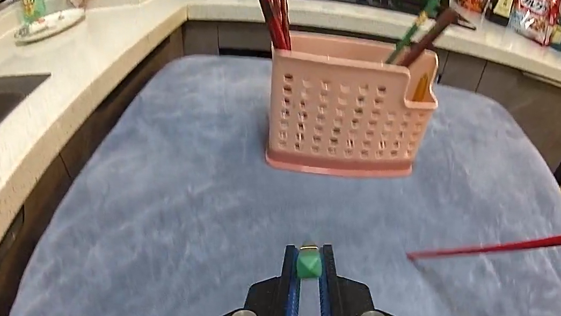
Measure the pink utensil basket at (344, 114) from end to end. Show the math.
Physical span ≈ 16.2 cm
Endpoints: (344, 175), (359, 40)
Apparent span = √((359 - 344)² + (175 - 40)²) = 136 px
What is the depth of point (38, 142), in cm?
29.8
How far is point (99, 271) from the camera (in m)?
0.260
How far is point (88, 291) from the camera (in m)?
0.242
